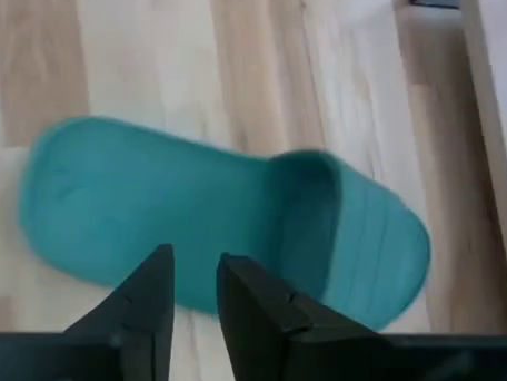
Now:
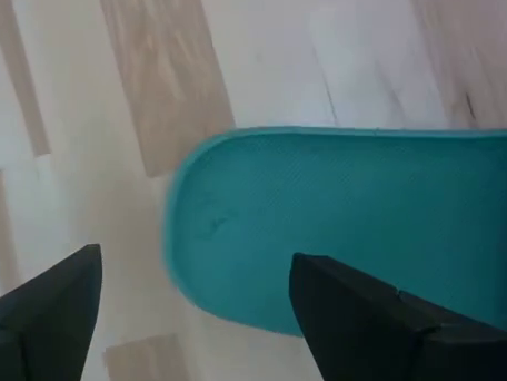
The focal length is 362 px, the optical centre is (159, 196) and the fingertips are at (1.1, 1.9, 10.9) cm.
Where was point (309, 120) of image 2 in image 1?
[146, 123]
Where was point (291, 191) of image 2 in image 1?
[128, 175]
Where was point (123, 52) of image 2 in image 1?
[2, 26]
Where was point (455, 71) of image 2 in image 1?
[238, 118]
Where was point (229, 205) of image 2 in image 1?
[78, 178]
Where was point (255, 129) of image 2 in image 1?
[105, 118]
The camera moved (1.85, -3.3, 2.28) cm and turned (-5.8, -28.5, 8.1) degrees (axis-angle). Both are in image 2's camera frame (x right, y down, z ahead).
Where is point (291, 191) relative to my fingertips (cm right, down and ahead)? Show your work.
Match in image 1: (128, 175)
Lens distortion: small
Without the rotation = (128, 175) rotated by (5.8, 28.5, -8.1) degrees = (311, 125)
Disparity in y = 125 - 191 = -66 px
Pixels from centre = 125 - 196 = -71 px
Depth = (focal length · move down - pixels from centre · move ahead) / disparity = (362 · (-3.3) - (-71) · 2.28) / (-66) = (-1194.6 - (-161.88)) / (-66) = -1032.72 / (-66) = 15.6 cm
Right of the camera = (x - centre x) · depth / focal length = (291 - 159) · 15.6 / 362 = 5.7 cm
Down from the camera = (y - centre y) · depth / focal length = (191 - 196) · 15.6 / 362 = -0.2 cm
Offset = (right, down, depth) - fingertips = (5.7, -0.2, 15.6) - (1.1, 1.9, 10.9) = (4.6, -2.1, 4.7) cm
Between the fingers? no
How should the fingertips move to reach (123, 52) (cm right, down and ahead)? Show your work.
Match in image 1: (2, 26)
Lens distortion: small
Without the rotation = (2, 26) rotated by (5.8, 28.5, -8.1) degrees = (164, 9)
Disparity in y = 9 - 52 = -43 px
Pixels from centre = 9 - 196 = -187 px
Depth = (focal length · move down - pixels from centre · move ahead) / disparity = (362 · (-3.3) - (-187) · 2.28) / (-43) = (-1194.6 - (-426.36)) / (-43) = -768.24 / (-43) = 17.9 cm
Right of the camera = (x - centre x) · depth / focal length = (123 - 159) · 17.9 / 362 = -1.8 cm
Down from the camera = (y - centre y) · depth / focal length = (52 - 196) · 17.9 / 362 = -7.1 cm
Offset = (right, down, depth) - fingertips = (-1.8, -7.1, 17.9) - (1.1, 1.9, 10.9) = (-2.9, -9.0, 7.0) cm
Between the fingers? no
